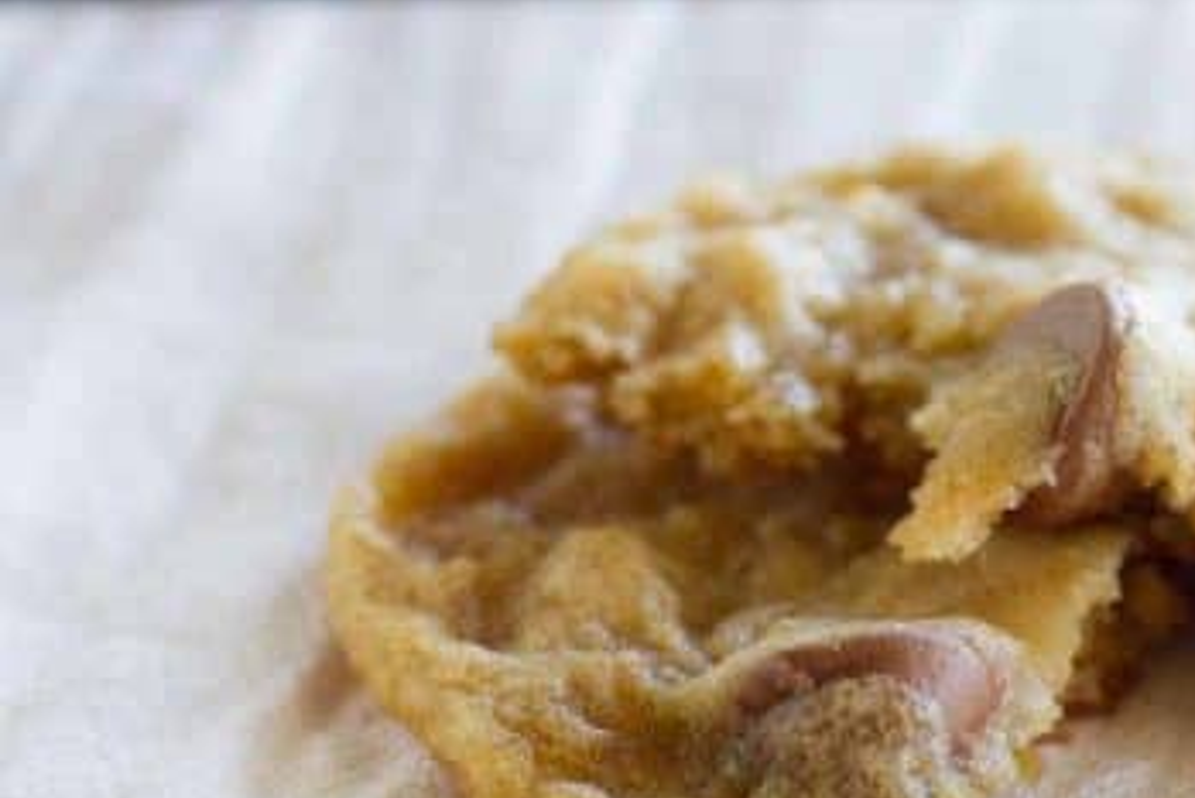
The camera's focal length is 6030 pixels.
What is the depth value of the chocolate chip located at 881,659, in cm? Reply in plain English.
The distance from the camera to the chocolate chip located at 881,659 is 34.6 centimeters.
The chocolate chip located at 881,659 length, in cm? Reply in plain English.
The object referred to as the chocolate chip located at 881,659 is roughly 1.5 centimeters long.
